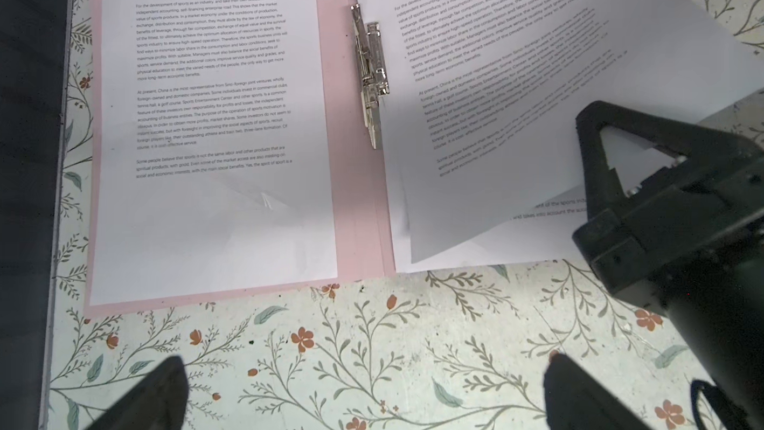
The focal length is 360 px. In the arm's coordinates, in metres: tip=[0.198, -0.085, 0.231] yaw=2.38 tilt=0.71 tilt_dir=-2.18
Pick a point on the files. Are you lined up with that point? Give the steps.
Files: pixel (211, 126)
Where the gripper would land, going straight down: (393, 297)
Gap right in the image ≈ -0.164 m
Gap up in the image ≈ 0.143 m
Image right, in the arm's axes = (cos(yaw), sin(yaw)) = (cos(2.38), sin(2.38)) = (-0.724, 0.690)
Image up, in the arm's axes = (-sin(yaw), cos(yaw)) = (-0.690, -0.724)
Move = gap right * image right + gap up * image up = -0.164 * (-0.724, 0.690) + 0.143 * (-0.690, -0.724) = (0.020, -0.217) m
New position = tip + move = (0.198, -0.085) + (0.020, -0.217) = (0.218, -0.302) m
Length of the move = sqrt(0.020^2 + (-0.217)^2) = 0.218 m
Lined up (within 0.02 m)? 0.218 >= 0.02, so no
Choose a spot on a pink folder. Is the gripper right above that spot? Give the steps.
Pink folder: pixel (331, 80)
Where the gripper would land, going straight down: (393, 297)
Gap right in the image ≈ -0.055 m
Gap up in the image ≈ 0.185 m
Image right, in the arm's axes = (cos(yaw), sin(yaw)) = (cos(2.38), sin(2.38)) = (-0.724, 0.690)
Image up, in the arm's axes = (-sin(yaw), cos(yaw)) = (-0.690, -0.724)
Move = gap right * image right + gap up * image up = -0.055 * (-0.724, 0.690) + 0.185 * (-0.690, -0.724) = (-0.088, -0.172) m
New position = tip + move = (0.198, -0.085) + (-0.088, -0.172) = (0.110, -0.257) m
Length of the move = sqrt((-0.088)^2 + (-0.172)^2) = 0.193 m
Lined up (within 0.02 m)? 0.193 >= 0.02, so no
